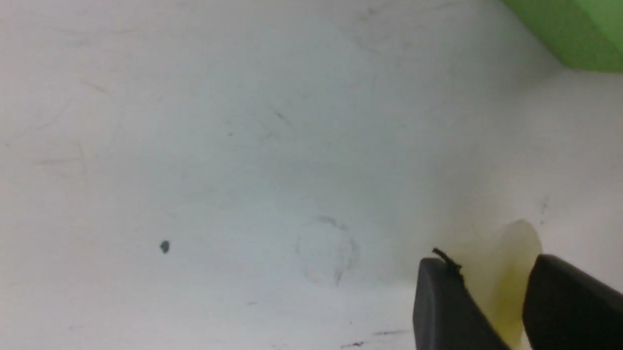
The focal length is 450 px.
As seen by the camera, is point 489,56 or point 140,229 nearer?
point 489,56

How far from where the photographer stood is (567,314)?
0.325 feet

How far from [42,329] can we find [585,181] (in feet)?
0.62

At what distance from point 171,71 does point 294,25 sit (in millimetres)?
40

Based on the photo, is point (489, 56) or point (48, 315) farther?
point (48, 315)

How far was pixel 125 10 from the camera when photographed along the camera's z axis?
0.437 feet

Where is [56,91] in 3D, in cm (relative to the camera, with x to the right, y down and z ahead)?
(-7.9, -2.6, 14.1)

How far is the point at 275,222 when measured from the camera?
14.7 cm

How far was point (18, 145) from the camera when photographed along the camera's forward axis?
147 millimetres

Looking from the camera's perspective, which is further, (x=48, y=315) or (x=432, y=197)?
(x=48, y=315)

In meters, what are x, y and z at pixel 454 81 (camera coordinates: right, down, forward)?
(0.041, -0.027, 0.131)

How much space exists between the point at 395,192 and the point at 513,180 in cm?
3.5

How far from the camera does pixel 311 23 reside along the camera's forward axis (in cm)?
13.0

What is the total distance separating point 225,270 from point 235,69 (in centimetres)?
6.6

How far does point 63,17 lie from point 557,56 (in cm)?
14.2

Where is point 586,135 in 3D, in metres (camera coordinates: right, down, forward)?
(0.080, -0.011, 0.132)

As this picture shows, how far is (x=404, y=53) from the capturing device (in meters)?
0.13

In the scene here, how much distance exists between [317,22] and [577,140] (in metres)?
0.08

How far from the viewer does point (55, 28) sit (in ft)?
0.45

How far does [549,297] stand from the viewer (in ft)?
0.35

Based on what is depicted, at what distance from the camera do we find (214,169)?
14.4cm
